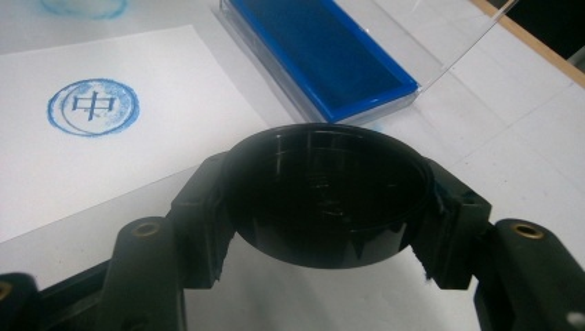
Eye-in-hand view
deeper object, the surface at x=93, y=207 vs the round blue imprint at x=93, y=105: the round blue imprint at x=93, y=105
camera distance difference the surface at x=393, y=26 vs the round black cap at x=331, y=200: 195 mm
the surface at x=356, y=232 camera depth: 64 mm
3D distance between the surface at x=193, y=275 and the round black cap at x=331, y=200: 40 mm
